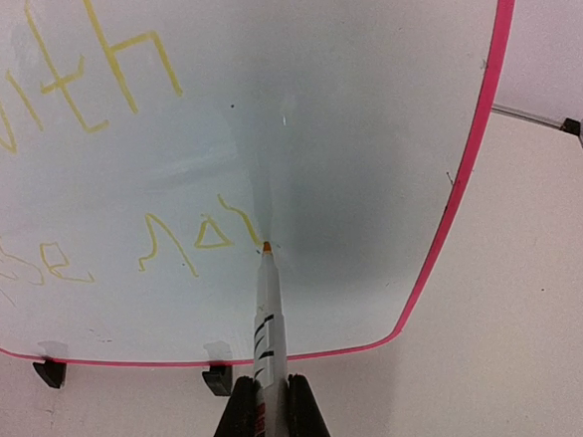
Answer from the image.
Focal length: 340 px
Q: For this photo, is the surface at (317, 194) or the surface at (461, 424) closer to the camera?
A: The surface at (317, 194)
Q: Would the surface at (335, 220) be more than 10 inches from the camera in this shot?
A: No
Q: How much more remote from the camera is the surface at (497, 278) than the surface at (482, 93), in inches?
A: 7.2 inches
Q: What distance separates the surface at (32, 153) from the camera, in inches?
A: 3.7 inches
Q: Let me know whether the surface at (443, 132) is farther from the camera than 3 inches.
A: Yes
